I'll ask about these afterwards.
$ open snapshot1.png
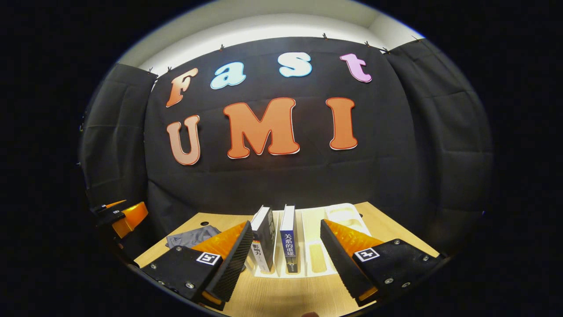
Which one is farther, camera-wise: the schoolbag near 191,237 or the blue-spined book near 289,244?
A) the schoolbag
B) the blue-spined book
A) the schoolbag
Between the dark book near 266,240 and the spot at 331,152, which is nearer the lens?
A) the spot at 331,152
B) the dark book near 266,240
B) the dark book near 266,240
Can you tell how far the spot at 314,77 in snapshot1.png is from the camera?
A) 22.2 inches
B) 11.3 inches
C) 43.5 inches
A) 22.2 inches
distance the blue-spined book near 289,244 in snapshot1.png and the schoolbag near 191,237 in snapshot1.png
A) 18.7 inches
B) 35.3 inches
A) 18.7 inches
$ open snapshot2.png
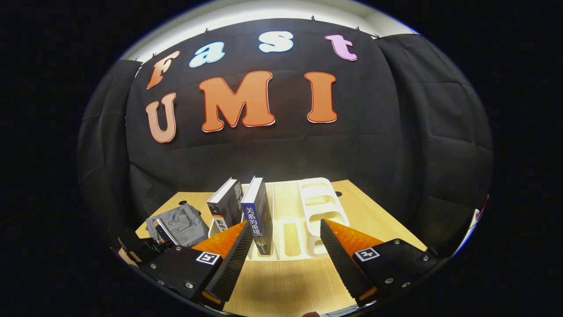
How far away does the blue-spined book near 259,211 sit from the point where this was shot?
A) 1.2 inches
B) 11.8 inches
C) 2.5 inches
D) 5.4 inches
B) 11.8 inches
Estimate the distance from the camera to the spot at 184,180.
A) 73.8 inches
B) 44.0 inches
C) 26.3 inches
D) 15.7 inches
C) 26.3 inches
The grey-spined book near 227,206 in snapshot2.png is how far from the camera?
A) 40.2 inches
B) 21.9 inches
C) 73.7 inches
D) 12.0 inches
D) 12.0 inches
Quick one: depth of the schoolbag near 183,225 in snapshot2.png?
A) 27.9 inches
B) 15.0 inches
B) 15.0 inches
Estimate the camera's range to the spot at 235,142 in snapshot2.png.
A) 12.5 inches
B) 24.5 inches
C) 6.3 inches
B) 24.5 inches
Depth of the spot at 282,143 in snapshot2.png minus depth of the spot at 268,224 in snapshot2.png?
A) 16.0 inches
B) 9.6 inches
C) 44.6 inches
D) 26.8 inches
B) 9.6 inches
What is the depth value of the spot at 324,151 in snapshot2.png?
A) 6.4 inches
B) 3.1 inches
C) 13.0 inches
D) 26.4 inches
D) 26.4 inches
